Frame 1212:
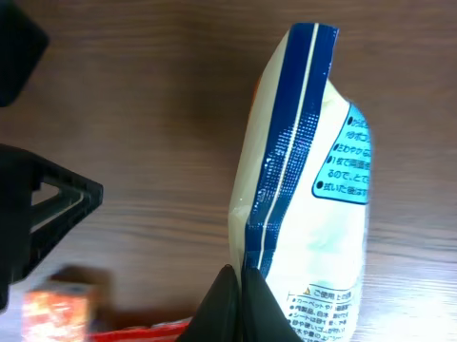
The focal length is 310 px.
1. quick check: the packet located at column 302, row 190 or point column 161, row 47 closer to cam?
The packet located at column 302, row 190.
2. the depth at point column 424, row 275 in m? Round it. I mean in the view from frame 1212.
0.26 m.
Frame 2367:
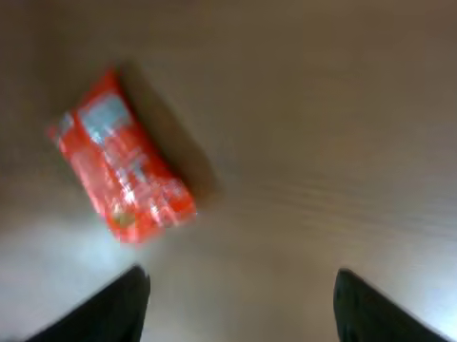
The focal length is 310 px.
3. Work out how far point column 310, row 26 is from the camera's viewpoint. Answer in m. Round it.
0.24 m.
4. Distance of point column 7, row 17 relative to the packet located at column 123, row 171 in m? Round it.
0.24 m.
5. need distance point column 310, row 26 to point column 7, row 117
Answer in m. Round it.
0.38 m.
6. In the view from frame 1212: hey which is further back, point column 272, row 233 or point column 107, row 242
Point column 107, row 242.
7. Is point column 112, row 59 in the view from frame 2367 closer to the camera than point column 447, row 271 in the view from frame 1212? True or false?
False.
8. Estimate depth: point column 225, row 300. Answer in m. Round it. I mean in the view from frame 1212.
0.07 m.
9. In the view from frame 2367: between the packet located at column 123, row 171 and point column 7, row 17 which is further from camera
Point column 7, row 17.
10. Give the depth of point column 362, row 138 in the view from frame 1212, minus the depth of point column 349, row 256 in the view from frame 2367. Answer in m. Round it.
-0.17 m.
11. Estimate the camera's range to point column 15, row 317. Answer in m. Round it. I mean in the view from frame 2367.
0.49 m.
